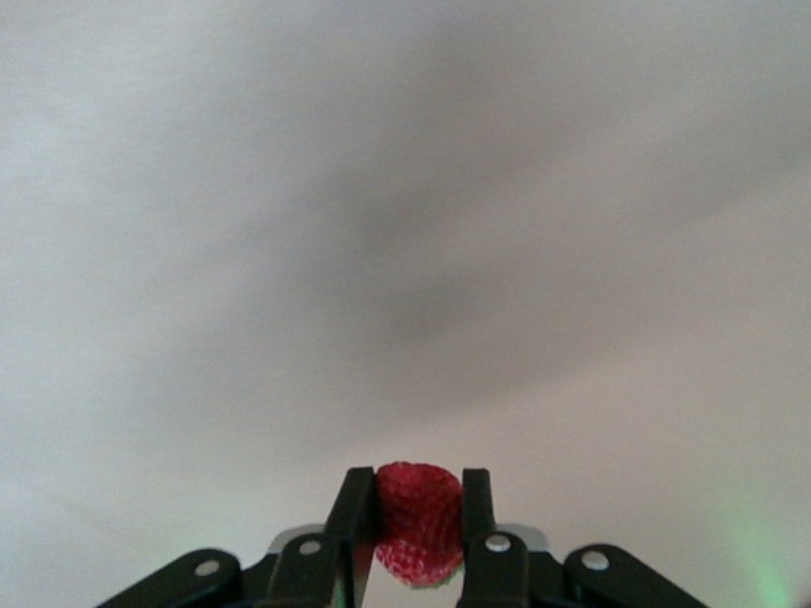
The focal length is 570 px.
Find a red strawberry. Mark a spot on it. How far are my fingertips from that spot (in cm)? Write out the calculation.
Where the fingertips would meet: pixel (418, 496), depth ≈ 16.4 cm
Red strawberry: pixel (420, 496), depth ≈ 14.6 cm
Forward = object depth − fingertip depth = 14.6 − 16.4 = -1.8 cm
Right of the fingertips ≈ 0.2 cm
Down from the fingertips ≈ -0.6 cm
Distance = √(forward² + right² + down²) = √((-1.8)² + 0.2² + (-0.6)²) = 1.9 cm
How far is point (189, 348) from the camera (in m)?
0.348
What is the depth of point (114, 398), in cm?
38.3
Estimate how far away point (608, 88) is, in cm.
23.3
